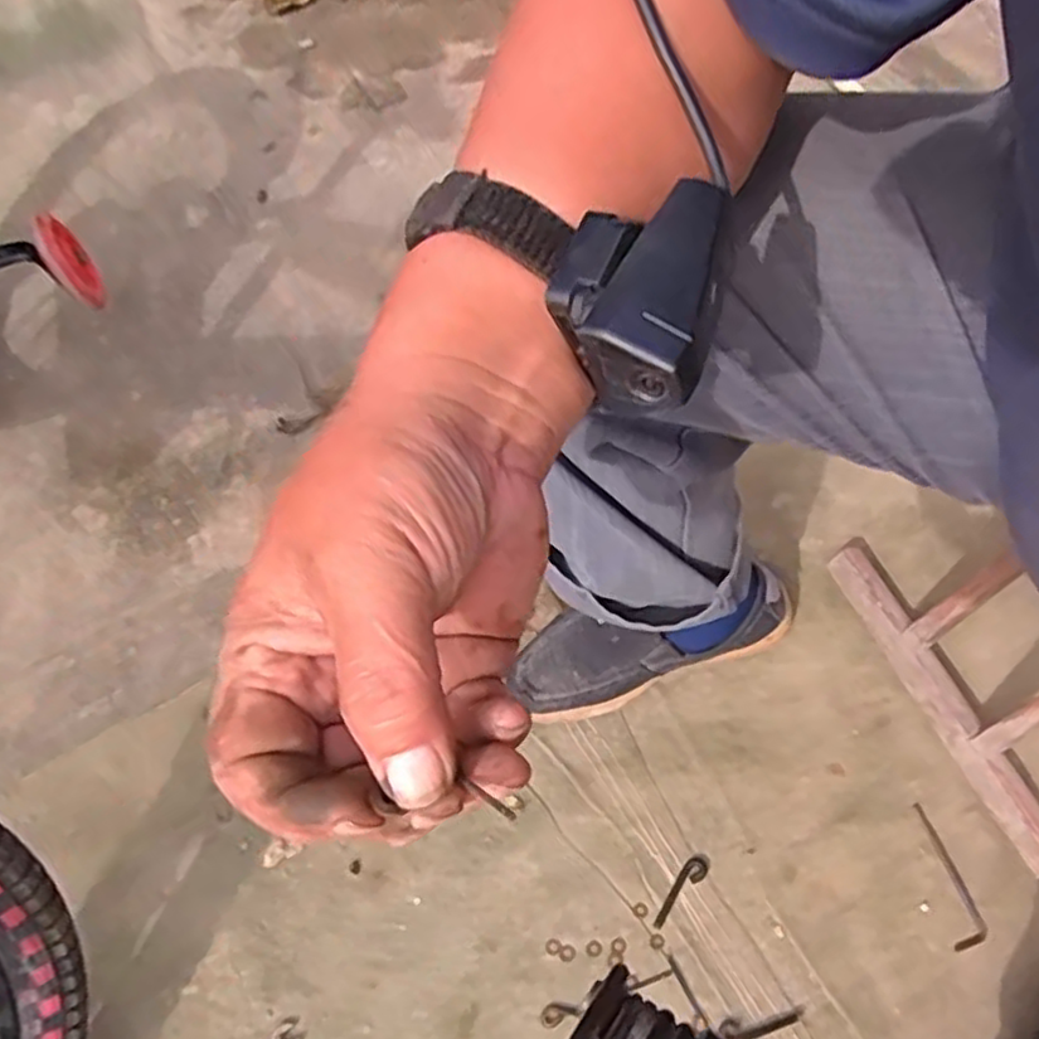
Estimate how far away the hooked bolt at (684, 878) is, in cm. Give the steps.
Endpoints: (708, 859), (652, 924)
Actual size ~ 7.1 cm
Size in the image = sqrt((708 - 652)**2 + (924 - 859)**2) = 86 px
Focal length ~ 830 px
Depth = focal length * actual size / size in the image = 830 * 7.1 / 86 = 68.5 cm
